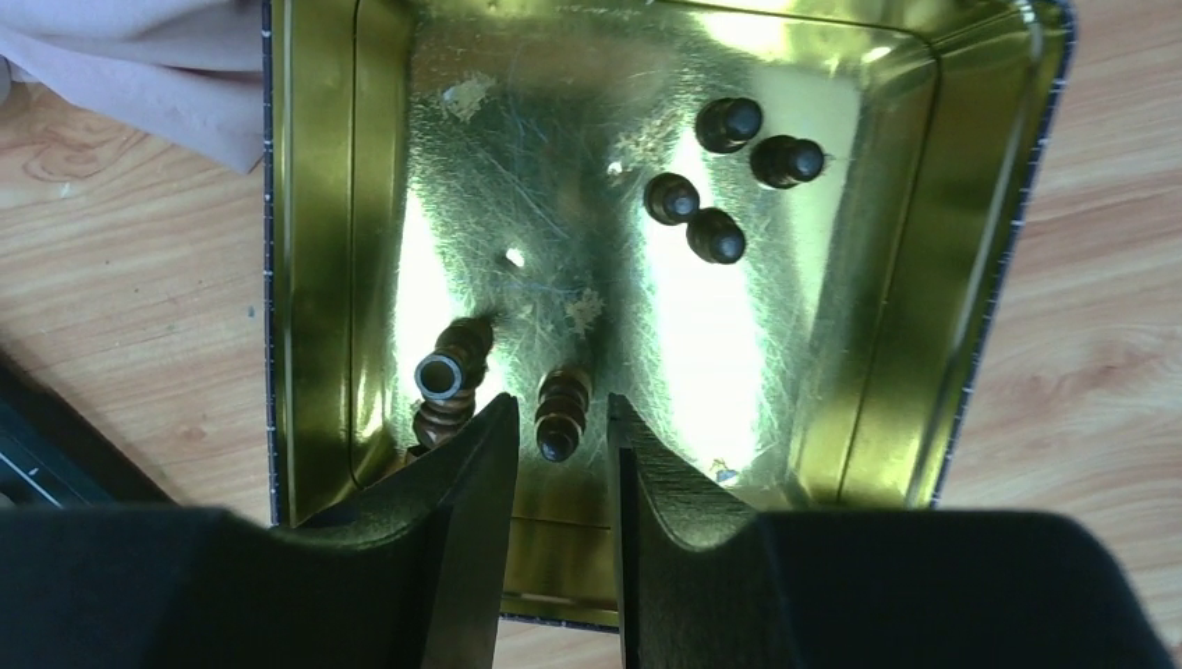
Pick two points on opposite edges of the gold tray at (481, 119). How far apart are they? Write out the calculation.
Physical span ≈ 17.0 cm
Opposite edges: (272, 312), (990, 312)
Span in pixels = 990 - 272 = 718 px
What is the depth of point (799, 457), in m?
0.20
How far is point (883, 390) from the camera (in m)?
0.18
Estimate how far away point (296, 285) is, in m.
0.14
